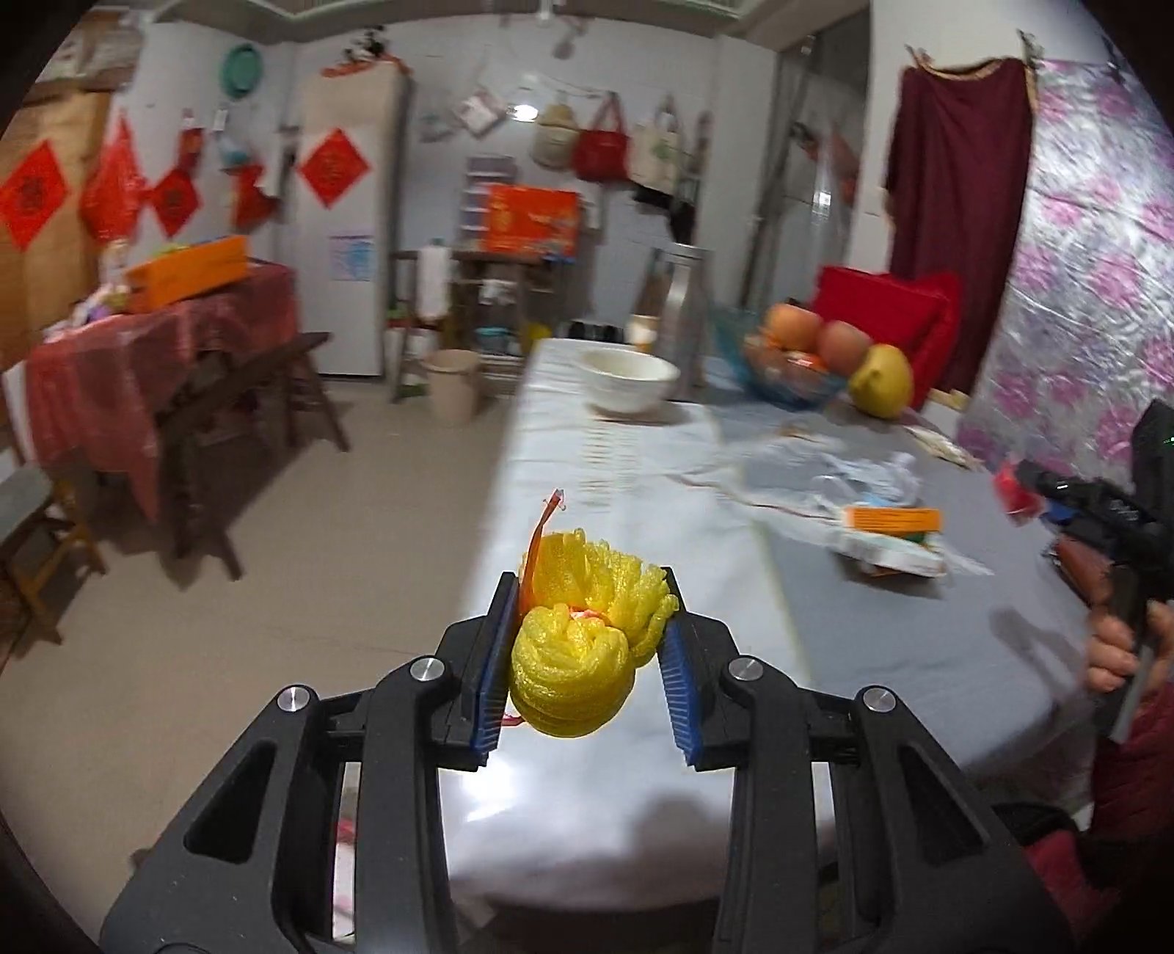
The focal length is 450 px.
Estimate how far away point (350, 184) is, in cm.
169.5
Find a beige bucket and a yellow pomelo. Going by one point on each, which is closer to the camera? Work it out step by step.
Beige bucket: at (456, 386), depth ~ 187.0 cm
Yellow pomelo: at (881, 382), depth ~ 63.9 cm
Depths: 63.9 < 187.0
Closer to the camera: yellow pomelo
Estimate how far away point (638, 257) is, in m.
2.320
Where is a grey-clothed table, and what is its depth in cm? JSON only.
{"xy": [918, 646], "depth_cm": 25.6}
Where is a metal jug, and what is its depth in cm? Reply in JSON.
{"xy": [683, 316], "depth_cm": 55.5}
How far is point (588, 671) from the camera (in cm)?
8.3
